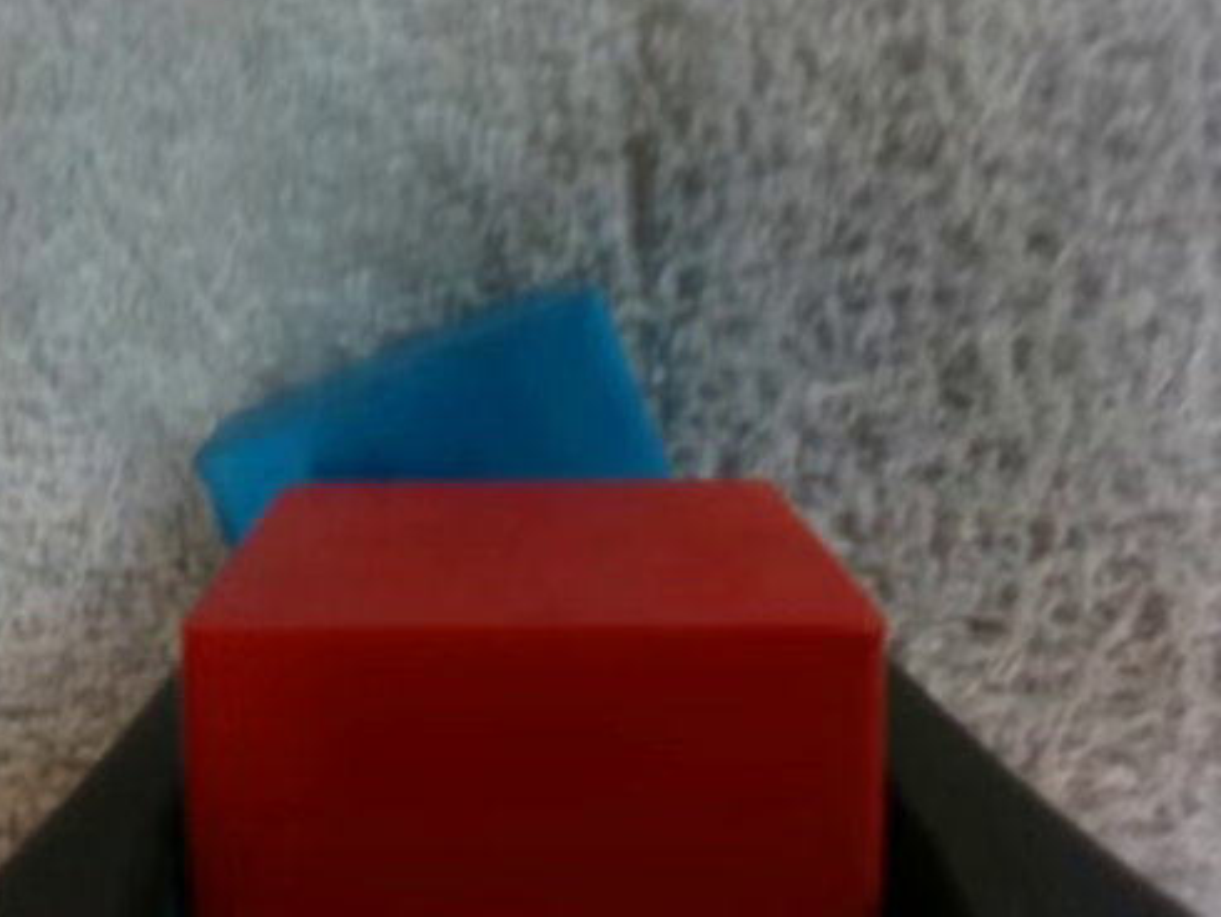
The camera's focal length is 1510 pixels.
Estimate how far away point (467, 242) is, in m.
0.17
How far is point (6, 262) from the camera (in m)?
0.16
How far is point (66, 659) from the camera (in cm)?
16.6
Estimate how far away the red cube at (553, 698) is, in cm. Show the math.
True size ≈ 3.8 cm
Opposite edges: (185, 698), (883, 698)
Size in the image = 883 − 185 = 698 px
Depth = focal length × true size ÷ size in the image = 1510 × 3.8 ÷ 698 = 8.2 cm
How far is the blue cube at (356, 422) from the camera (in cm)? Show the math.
True size ≈ 3.8 cm
Opposite edges: (206, 447), (634, 378)
Size in the image = √((634 − 206)² + (447 − 378)²) = 434 px
Depth = focal length × true size ÷ size in the image = 1510 × 3.8 ÷ 434 = 13.2 cm
